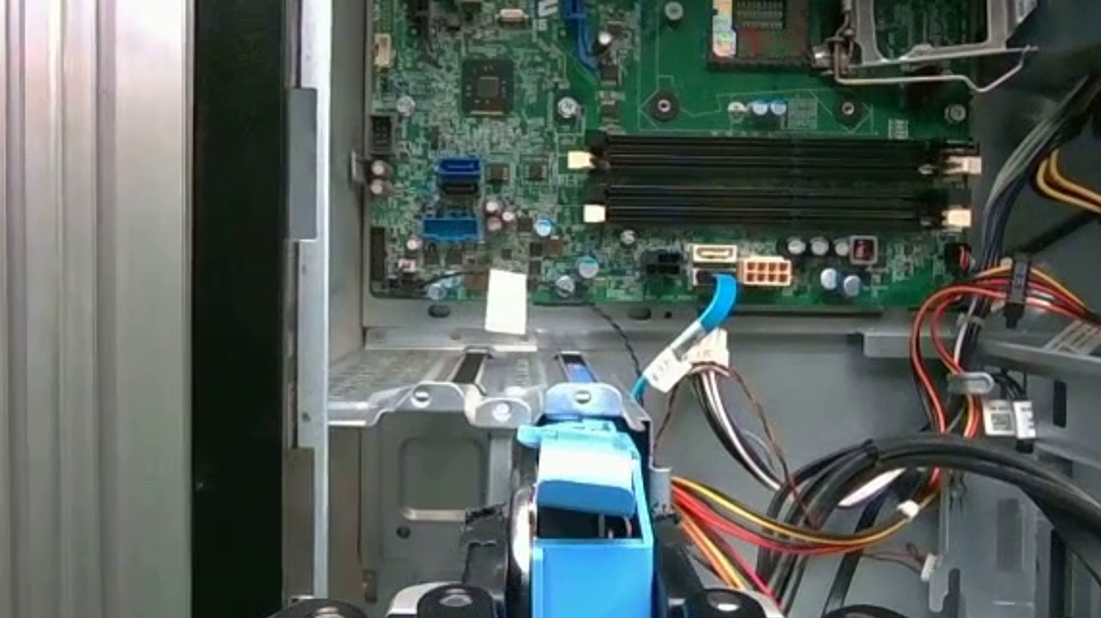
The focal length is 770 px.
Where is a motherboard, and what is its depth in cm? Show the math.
Pixel: (663, 26)
Endpoints: (371, 53), (1003, 53)
Apparent size = 1003 - 371 = 632 px
True size ≈ 24.4 cm
Distance = focal length * true size / apparent size = 770 * 24.4 / 632 = 29.7 cm
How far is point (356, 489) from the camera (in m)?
0.318
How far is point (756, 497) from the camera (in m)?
0.322
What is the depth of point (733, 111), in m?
0.310
